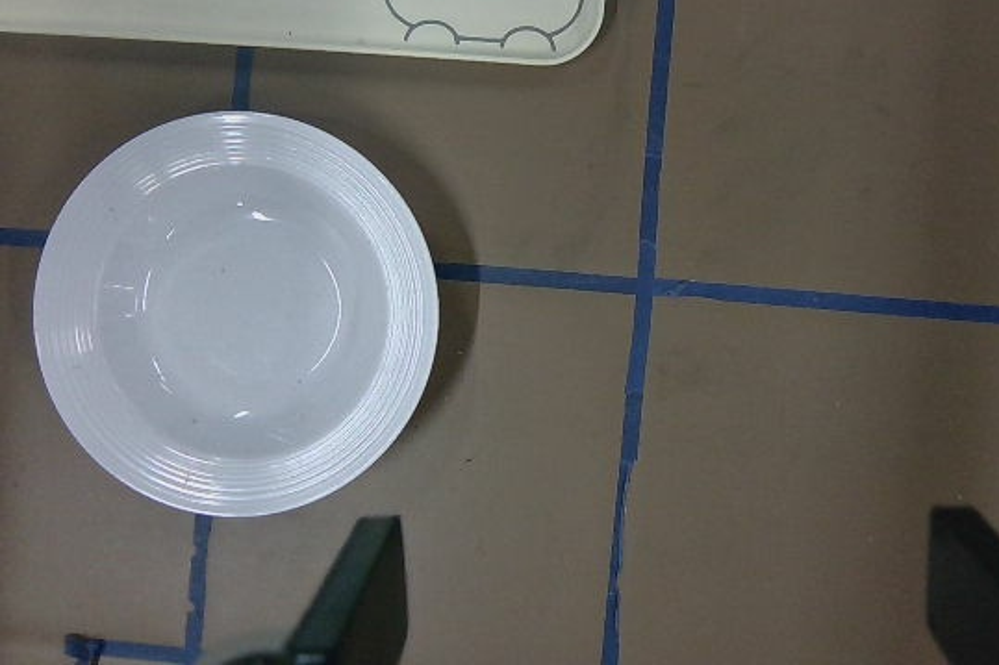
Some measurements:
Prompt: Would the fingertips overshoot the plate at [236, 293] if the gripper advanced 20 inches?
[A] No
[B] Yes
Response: B

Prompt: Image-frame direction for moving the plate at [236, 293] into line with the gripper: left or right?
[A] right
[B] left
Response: A

